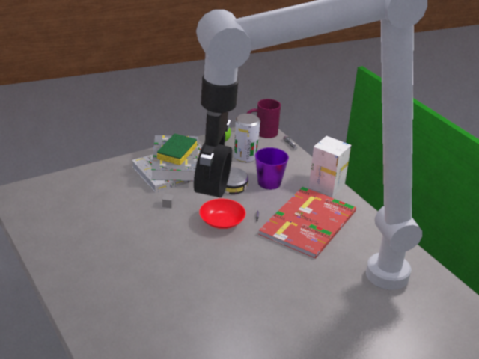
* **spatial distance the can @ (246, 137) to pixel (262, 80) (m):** 2.5
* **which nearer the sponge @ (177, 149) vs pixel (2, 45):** sponge @ (177, 149)
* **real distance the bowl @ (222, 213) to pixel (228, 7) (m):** 2.9
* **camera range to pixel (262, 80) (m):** 4.4
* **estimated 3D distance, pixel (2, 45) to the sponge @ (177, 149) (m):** 2.5
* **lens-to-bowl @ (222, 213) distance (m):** 1.8
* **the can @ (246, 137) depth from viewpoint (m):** 2.0
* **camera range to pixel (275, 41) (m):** 1.2
